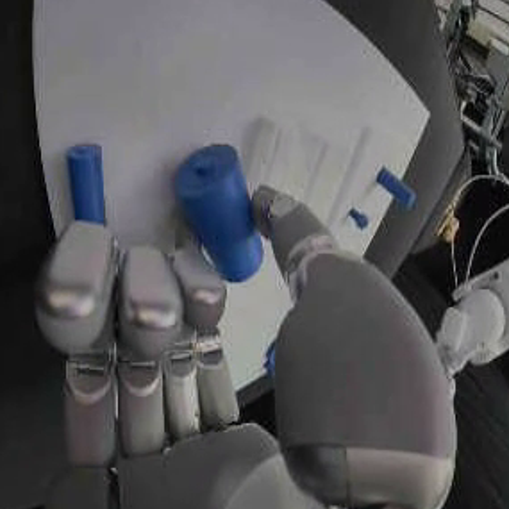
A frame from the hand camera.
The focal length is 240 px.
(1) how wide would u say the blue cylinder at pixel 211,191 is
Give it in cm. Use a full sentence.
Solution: The physical width of the blue cylinder at pixel 211,191 comes out to 3.1 cm.
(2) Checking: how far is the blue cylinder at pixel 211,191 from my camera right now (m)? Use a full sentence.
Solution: The blue cylinder at pixel 211,191 lies at roughly 0.105 m from the camera.
